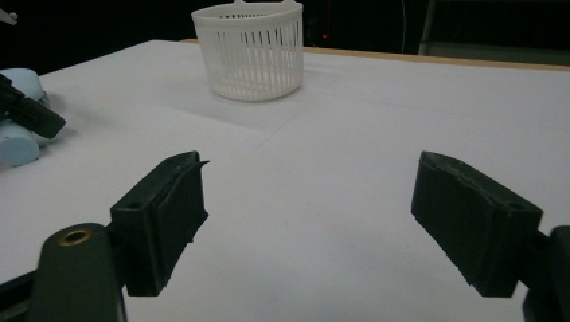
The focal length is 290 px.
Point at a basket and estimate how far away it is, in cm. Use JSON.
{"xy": [248, 32], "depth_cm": 29.4}
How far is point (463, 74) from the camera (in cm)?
37.1
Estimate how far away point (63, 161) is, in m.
0.28
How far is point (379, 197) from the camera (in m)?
0.20
